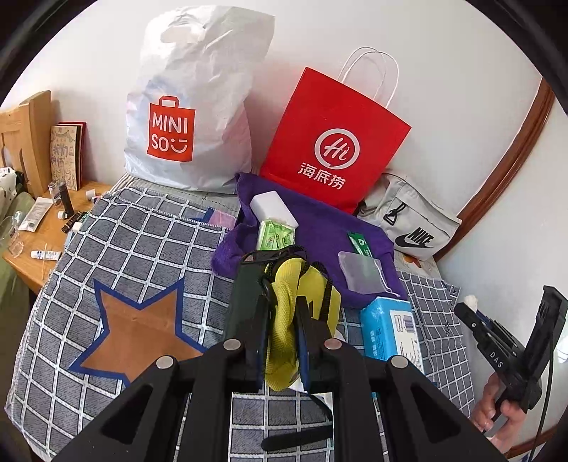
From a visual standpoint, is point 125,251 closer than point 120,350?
No

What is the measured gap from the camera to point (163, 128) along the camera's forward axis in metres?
0.252

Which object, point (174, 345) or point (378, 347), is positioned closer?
point (174, 345)

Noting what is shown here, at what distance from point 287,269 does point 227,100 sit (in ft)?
0.817

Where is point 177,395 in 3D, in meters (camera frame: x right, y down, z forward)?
(-0.035, 0.051, 0.056)

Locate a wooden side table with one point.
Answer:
(43, 235)

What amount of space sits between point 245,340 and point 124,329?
0.214 meters

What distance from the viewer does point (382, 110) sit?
0.978 feet

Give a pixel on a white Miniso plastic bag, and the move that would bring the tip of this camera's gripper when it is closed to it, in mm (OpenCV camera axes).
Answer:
(185, 107), offset (-127, -222, 98)

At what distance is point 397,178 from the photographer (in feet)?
1.395

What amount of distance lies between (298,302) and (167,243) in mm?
253

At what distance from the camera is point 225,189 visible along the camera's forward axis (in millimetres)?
383

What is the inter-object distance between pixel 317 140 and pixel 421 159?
354 mm

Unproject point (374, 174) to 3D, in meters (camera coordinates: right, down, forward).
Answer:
(0.191, -0.148, 0.398)

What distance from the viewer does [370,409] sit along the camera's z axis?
44mm

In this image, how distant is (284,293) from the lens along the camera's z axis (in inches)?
4.43

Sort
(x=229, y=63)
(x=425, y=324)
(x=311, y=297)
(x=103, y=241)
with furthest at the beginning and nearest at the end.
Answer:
(x=425, y=324) > (x=103, y=241) > (x=229, y=63) > (x=311, y=297)

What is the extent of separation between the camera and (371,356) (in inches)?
11.15

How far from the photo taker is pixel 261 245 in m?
0.313
